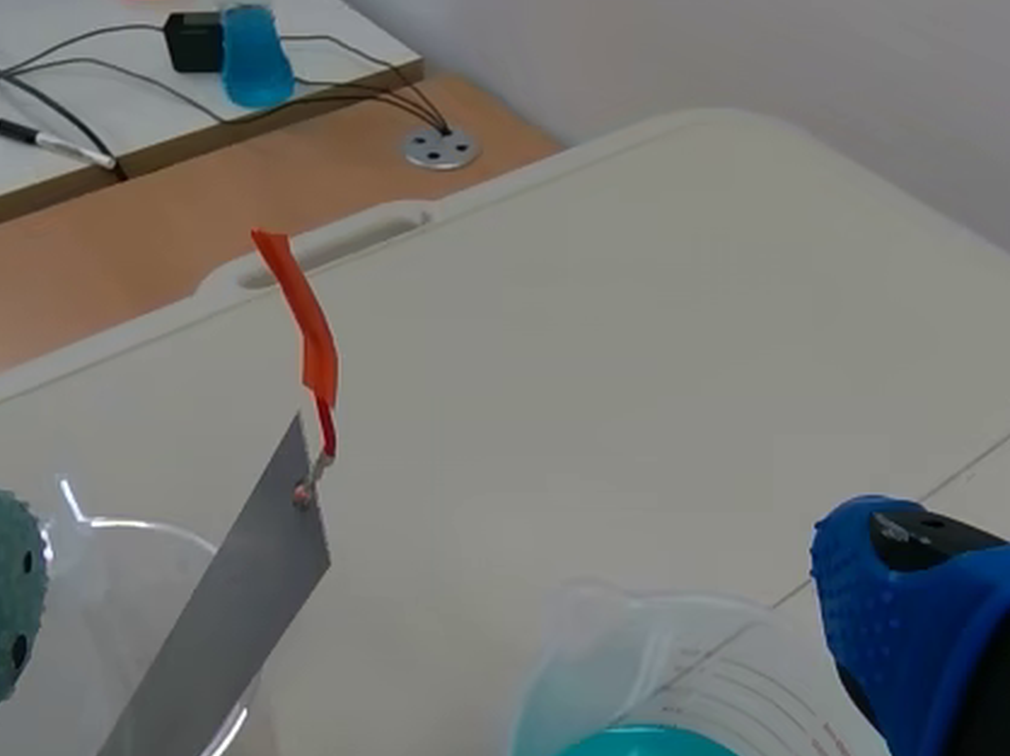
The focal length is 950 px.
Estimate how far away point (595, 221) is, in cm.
47.7
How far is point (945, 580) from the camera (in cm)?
9.0
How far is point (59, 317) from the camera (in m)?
0.729
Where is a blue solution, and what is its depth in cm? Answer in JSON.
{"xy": [257, 76], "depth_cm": 90.5}
